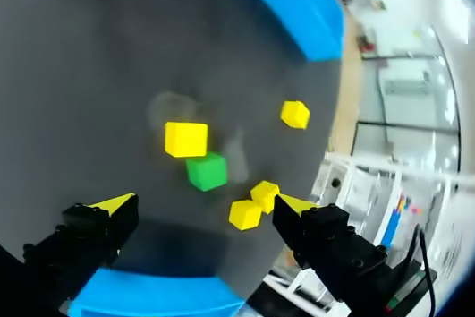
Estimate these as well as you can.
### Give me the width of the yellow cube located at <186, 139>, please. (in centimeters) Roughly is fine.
4 centimeters.

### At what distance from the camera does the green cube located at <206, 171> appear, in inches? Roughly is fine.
7 inches.

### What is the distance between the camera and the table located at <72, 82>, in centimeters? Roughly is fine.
13 centimeters.

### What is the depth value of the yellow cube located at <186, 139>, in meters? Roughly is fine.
0.16 meters.

